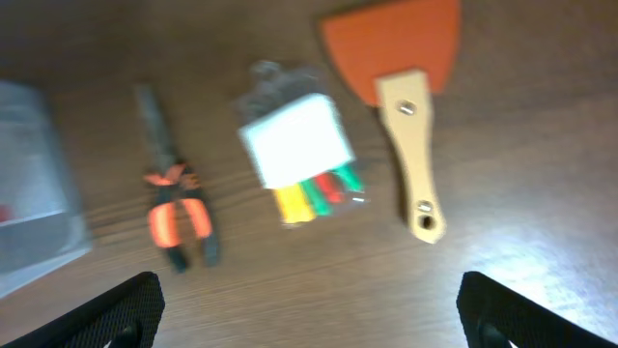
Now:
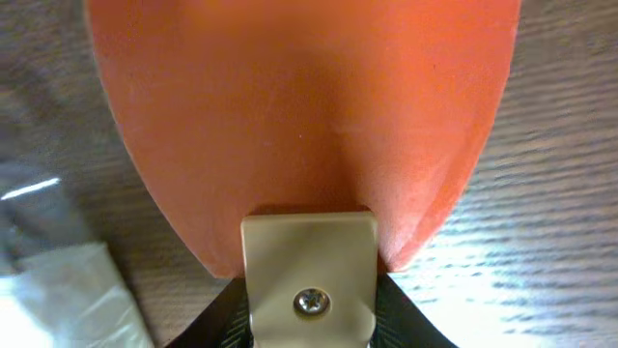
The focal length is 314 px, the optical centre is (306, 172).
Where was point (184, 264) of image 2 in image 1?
[353, 111]
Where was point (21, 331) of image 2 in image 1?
[315, 116]
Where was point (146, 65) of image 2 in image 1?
[343, 31]
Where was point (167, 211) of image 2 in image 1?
[348, 86]
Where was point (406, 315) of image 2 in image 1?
on the gripper
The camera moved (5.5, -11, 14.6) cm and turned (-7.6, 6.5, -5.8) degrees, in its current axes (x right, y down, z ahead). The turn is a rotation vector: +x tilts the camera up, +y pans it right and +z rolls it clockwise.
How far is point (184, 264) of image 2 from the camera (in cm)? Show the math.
Match in image 1: (353, 111)
Lens distortion: small
Corrected for the turn = (353, 111) rotated by (7.6, -6.5, 5.8) degrees = (326, 71)
Parallax in y = 71 - 264 = -193 px
Pixels from centre = 71 - 172 = -101 px
Depth = (focal length × move down - pixels from centre × move ahead) / parallax = (314 × (-11) - (-101) × 14.6) / (-193) = (-3454 - (-1474.6)) / (-193) = -1979.4 / (-193) = 10.3 cm
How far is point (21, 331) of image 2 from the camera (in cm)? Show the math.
Match in image 1: (315, 116)
Lens distortion: small
Corrected for the turn = (315, 116) rotated by (7.6, -6.5, 5.8) degrees = (287, 71)
Parallax in x = 287 - 21 = 266 px
Pixels from centre = 287 - 306 = -19 px
Depth = (focal length × move right - pixels from centre × move ahead) / parallax = (314 × 5.5 - (-19) × 14.6) / 266 = (1727 - (-277.4)) / 266 = 2004.4 / 266 = 7.5 cm
